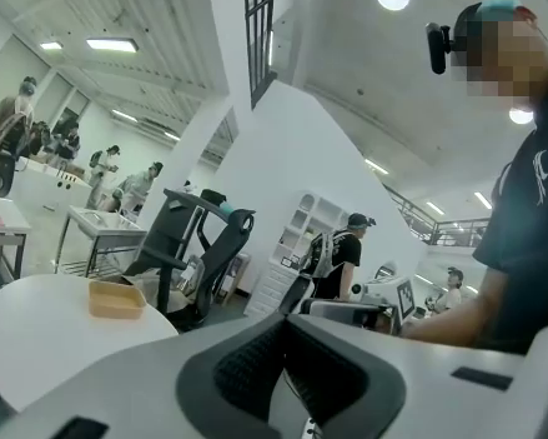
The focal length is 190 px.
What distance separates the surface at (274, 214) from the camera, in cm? 280.9
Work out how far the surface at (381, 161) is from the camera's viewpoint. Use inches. 272.7
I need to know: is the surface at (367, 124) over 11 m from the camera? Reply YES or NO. NO
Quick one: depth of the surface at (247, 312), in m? 2.212
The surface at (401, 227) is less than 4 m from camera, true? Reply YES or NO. YES
